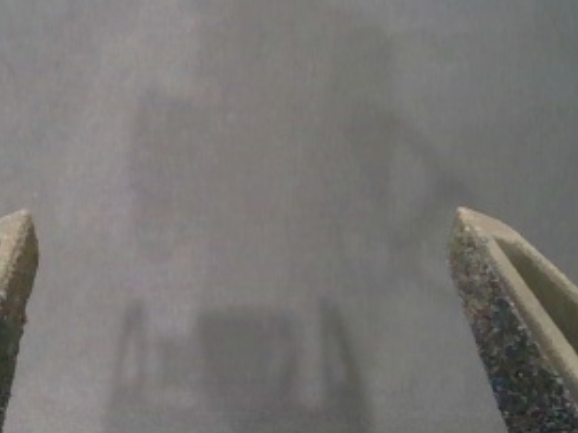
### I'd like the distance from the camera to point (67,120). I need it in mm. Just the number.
295

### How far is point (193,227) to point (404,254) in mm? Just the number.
91

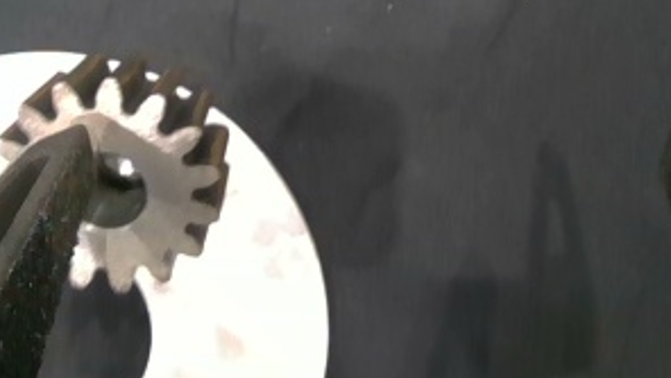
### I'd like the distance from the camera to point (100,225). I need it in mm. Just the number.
138

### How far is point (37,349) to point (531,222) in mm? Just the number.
130

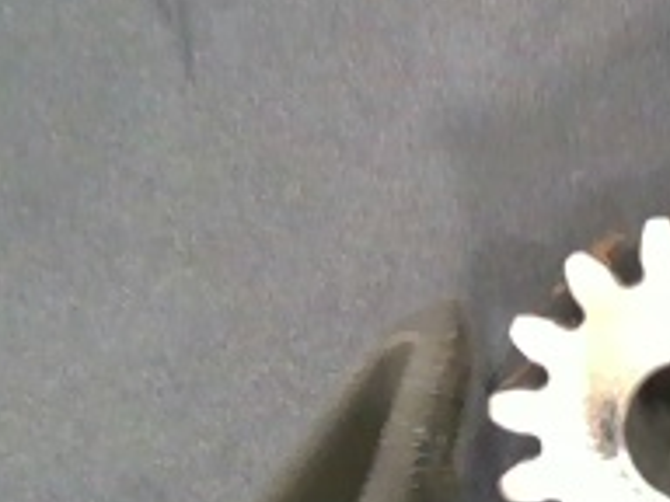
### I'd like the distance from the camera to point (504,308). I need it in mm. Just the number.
135

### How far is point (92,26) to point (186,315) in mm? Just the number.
35

